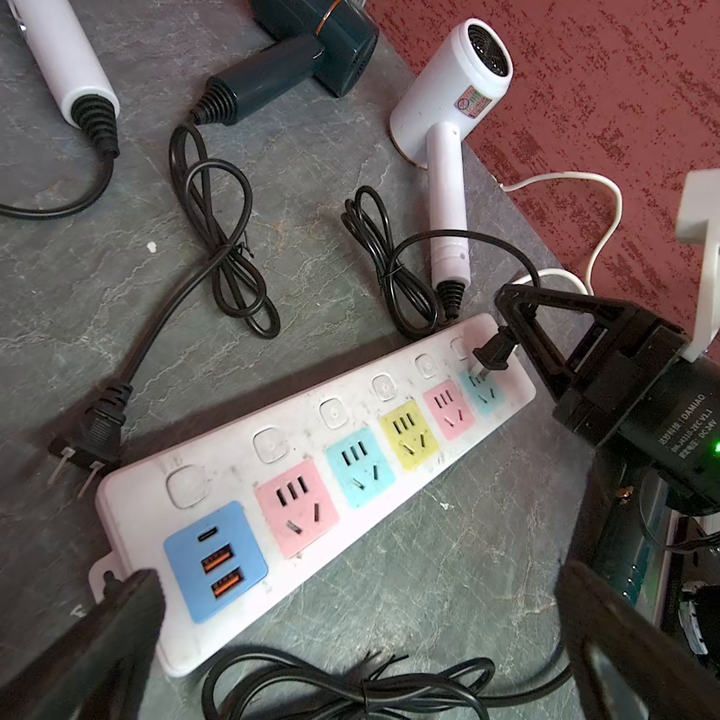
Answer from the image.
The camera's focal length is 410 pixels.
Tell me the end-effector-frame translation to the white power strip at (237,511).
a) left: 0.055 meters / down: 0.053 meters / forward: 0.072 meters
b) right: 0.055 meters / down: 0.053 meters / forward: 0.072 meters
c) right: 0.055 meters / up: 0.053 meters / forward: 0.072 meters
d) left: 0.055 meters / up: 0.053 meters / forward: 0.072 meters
a)
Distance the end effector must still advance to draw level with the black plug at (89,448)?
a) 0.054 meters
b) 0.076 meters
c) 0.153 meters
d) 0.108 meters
b)
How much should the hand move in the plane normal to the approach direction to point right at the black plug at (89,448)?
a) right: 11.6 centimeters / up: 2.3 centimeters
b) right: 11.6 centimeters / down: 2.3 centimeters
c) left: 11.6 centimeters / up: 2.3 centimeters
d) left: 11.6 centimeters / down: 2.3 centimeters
d)
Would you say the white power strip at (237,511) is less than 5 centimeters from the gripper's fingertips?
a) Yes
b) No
b)
